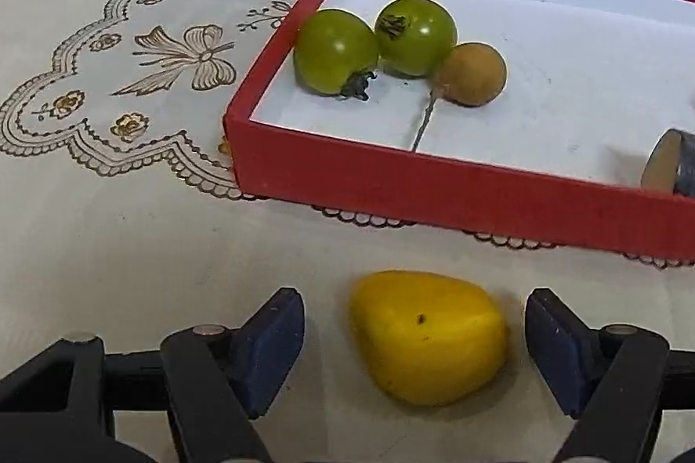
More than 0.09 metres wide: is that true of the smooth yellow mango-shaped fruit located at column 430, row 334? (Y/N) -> N
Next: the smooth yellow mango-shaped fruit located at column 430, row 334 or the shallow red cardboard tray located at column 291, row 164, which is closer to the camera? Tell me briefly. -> the smooth yellow mango-shaped fruit
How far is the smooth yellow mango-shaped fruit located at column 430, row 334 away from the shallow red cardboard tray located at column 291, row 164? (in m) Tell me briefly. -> About 0.076 metres.
